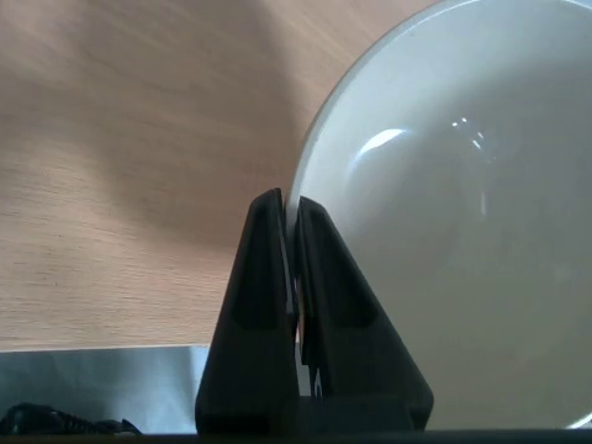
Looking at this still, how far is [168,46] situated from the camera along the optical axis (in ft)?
0.55

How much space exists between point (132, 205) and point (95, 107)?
0.122ft

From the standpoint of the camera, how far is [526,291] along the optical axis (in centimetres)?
18.7

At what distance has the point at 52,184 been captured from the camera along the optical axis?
0.12 m

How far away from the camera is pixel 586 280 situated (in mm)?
180

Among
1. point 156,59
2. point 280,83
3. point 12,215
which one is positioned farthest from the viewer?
point 280,83

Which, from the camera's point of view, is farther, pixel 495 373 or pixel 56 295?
pixel 495 373

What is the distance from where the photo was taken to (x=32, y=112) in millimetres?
122

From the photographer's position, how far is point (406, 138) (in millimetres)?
178

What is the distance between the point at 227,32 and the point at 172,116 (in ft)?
0.20

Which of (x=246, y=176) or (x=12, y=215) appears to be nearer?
(x=12, y=215)

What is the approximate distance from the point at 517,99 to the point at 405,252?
0.08 m

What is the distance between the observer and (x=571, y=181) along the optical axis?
18.2 centimetres

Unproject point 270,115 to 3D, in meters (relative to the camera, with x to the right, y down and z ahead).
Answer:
(-0.014, -0.056, 0.211)

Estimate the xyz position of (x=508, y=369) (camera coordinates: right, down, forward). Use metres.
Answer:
(0.088, 0.061, 0.174)

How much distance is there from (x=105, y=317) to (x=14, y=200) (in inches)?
1.83

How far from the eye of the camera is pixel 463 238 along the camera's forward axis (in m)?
0.19

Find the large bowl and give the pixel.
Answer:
(480, 210)
